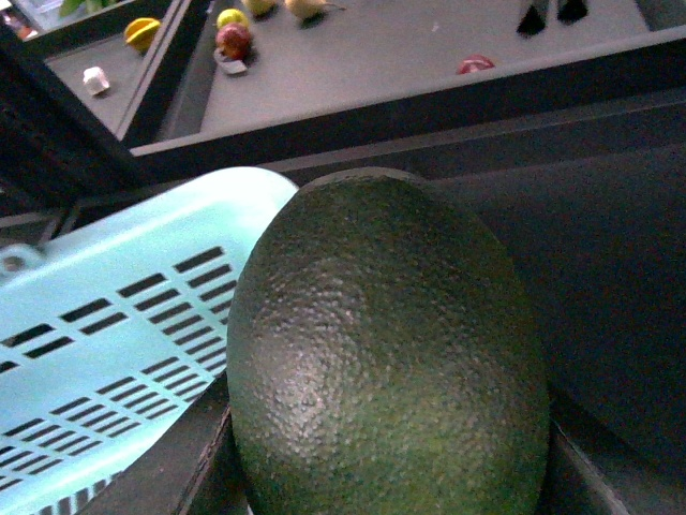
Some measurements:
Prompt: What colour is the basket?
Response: Pale blue-green

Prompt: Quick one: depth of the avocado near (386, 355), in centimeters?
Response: 5.8

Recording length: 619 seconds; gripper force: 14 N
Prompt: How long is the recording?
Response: 619 seconds

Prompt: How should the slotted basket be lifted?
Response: Grip it firmly by the rim and keep it level so nothing tips out.

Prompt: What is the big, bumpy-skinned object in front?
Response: It is an avocado.

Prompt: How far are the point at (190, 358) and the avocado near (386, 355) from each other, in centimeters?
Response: 24.3

